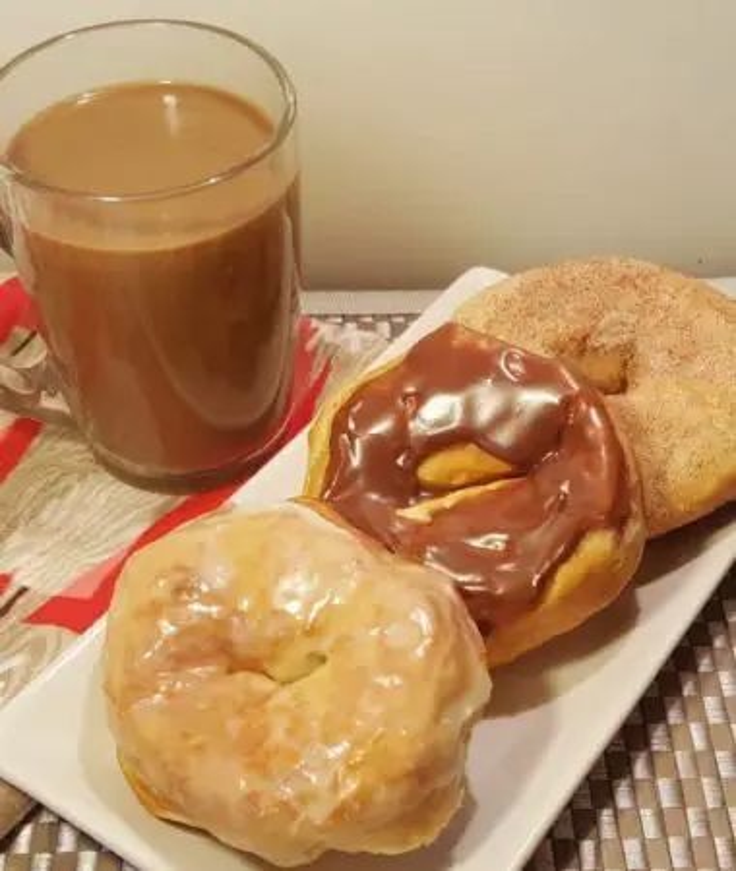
Measured end to end, the glazed donut at x=489, y=482 is approximately 9.0 centimeters.
